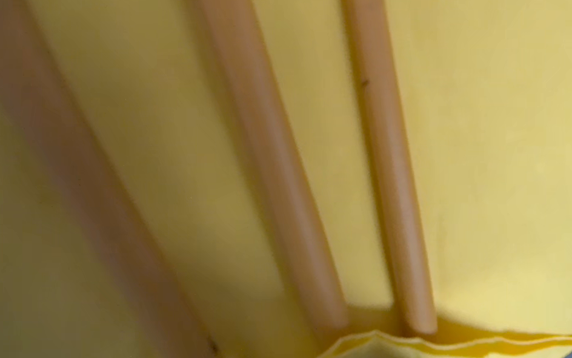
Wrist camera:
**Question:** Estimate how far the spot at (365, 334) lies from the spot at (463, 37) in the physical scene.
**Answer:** 2.5 in

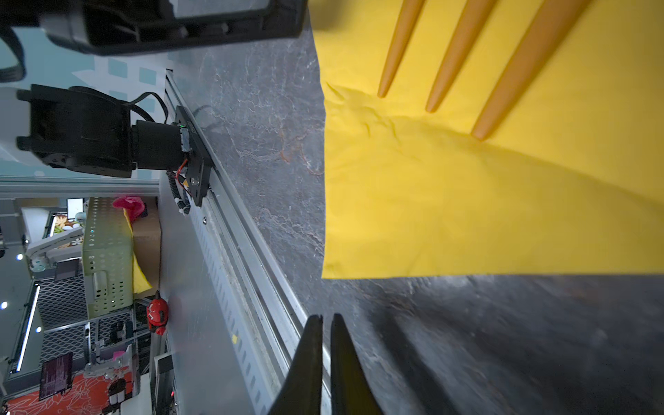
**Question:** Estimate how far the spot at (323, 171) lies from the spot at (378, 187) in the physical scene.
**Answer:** 1.8 in

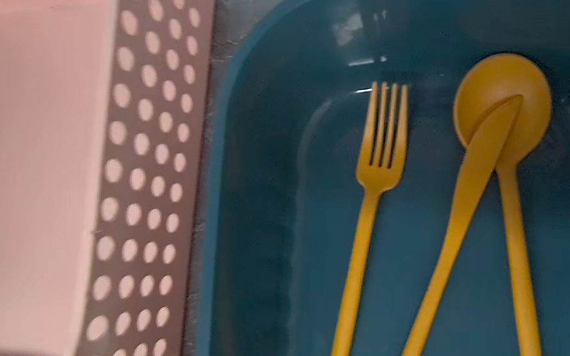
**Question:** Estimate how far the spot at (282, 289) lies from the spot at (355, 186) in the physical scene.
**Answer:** 2.4 in

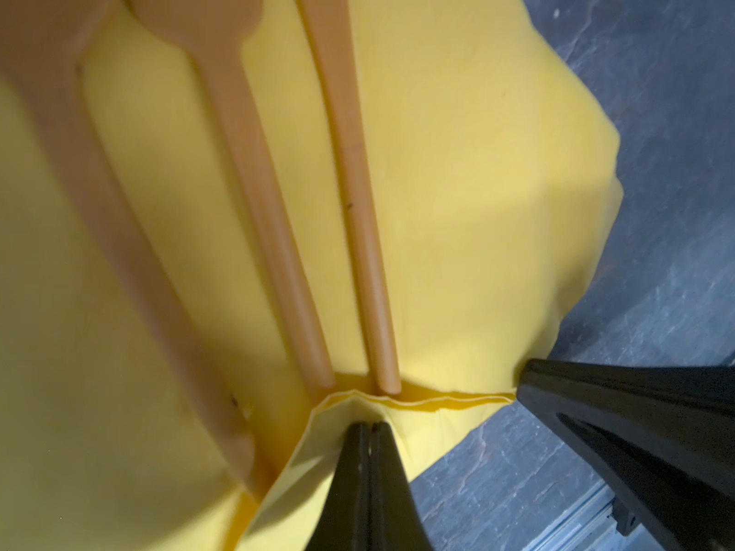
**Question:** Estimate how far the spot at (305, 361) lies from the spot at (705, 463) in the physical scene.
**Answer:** 4.2 in

